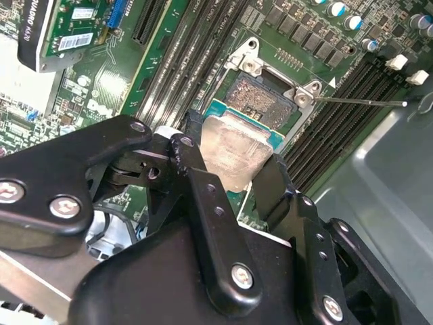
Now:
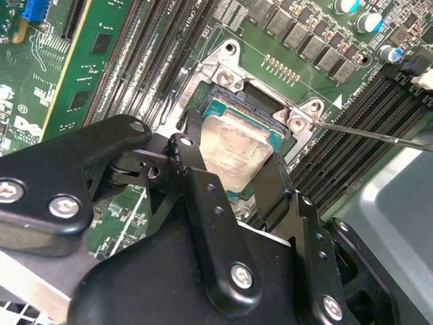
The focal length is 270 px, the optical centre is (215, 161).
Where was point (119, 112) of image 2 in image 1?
[168, 93]
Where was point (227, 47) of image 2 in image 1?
[250, 43]
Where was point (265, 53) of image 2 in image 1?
[277, 47]
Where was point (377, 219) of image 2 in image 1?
[365, 172]
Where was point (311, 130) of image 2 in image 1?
[312, 104]
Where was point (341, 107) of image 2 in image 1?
[335, 86]
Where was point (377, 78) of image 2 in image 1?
[360, 64]
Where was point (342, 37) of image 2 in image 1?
[333, 34]
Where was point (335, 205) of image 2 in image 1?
[332, 166]
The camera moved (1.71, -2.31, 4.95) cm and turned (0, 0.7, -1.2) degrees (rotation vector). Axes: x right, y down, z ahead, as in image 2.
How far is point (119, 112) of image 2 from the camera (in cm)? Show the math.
Same point in image 1: (168, 93)
Lens distortion: small
With the camera's turn undone = (168, 93) rotated by (0, -0.7, 1.2) degrees = (166, 92)
Shift in x = 166 − 119 = 47 px
Pixels from centre = 166 − 215 = -49 px
Depth = (focal length × move right − pixels from centre × move ahead) / shift = (270 × 1.71 − (-49) × 4.95) / 47 = (461.7 − (-242.55)) / 47 = 704.25 / 47 = 15.0 cm
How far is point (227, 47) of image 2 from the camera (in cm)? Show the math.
Same point in image 1: (250, 43)
Lens distortion: small
With the camera's turn undone = (250, 43) rotated by (0, -0.7, 1.2) degrees = (249, 44)
Shift in x = 249 − 227 = 22 px
Pixels from centre = 249 − 215 = 34 px
Depth = (focal length × move right − pixels from centre × move ahead) / shift = (270 × 1.71 − 34 × 4.95) / 22 = (461.7 − 168.3) / 22 = 293.4 / 22 = 13.3 cm
